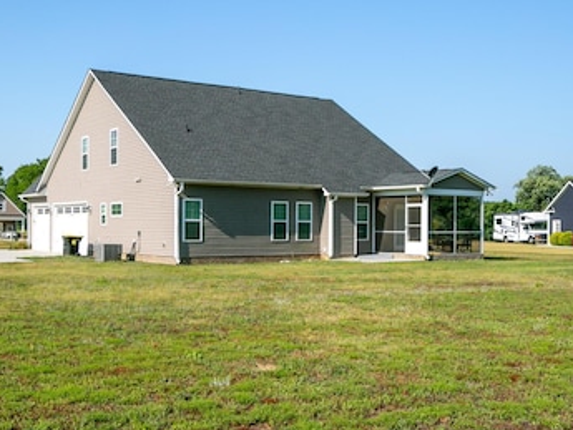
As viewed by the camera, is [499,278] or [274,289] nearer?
[274,289]

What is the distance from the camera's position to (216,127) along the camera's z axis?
97.1 ft

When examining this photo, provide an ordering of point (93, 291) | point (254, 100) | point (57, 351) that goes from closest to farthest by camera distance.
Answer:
point (57, 351)
point (93, 291)
point (254, 100)

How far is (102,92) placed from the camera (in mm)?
29553

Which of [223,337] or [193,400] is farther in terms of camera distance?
[223,337]

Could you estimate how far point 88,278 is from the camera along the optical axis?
1951 cm

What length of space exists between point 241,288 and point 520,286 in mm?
7099

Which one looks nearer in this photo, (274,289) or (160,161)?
(274,289)

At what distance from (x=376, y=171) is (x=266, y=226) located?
6473mm

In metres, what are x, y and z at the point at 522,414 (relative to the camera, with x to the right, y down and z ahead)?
(2.03, 1.72, 6.33)

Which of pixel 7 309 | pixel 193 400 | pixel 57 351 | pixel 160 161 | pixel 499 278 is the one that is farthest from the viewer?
pixel 160 161

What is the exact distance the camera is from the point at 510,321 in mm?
11988

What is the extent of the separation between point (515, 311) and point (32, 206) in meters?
31.4

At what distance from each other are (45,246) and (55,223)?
2.72m

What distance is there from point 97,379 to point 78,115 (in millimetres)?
26559

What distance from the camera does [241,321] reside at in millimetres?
11441

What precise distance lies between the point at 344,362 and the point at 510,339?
3.03 m

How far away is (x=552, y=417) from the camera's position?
20.6ft

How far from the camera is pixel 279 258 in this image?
28.0m

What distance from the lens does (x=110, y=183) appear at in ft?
97.1

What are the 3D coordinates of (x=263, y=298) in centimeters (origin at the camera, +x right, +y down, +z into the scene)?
(-48, 171, 1488)

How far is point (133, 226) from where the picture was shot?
2805 centimetres

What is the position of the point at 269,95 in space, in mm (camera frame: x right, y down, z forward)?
(-799, -5631, 34148)
